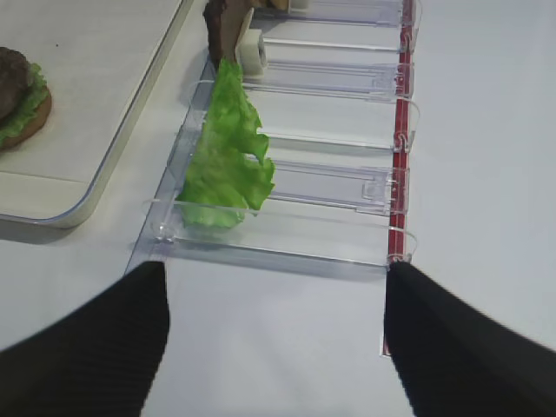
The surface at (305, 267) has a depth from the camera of 0.30 meters.
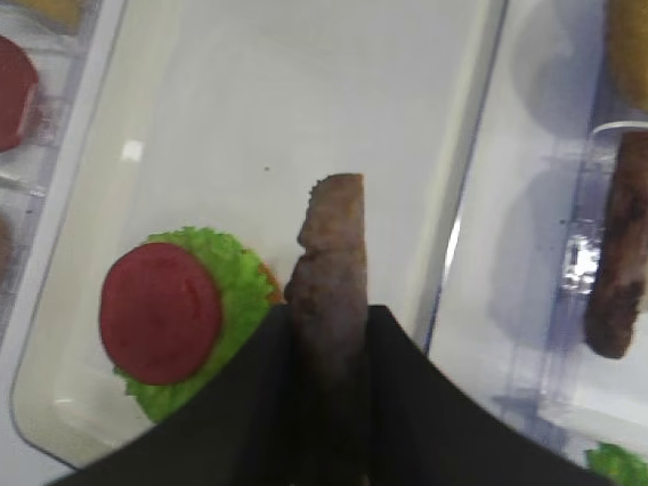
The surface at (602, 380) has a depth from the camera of 0.26 meters.
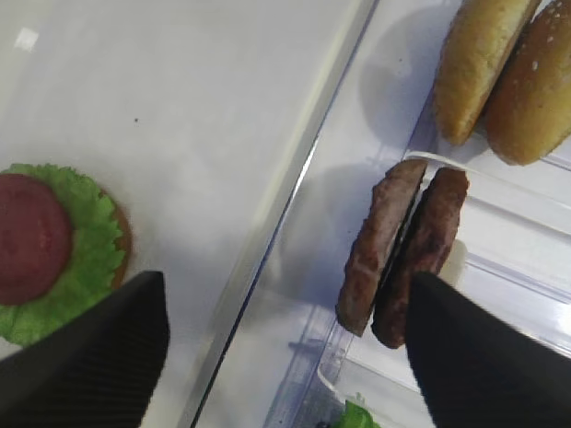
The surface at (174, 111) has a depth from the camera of 0.31 meters.
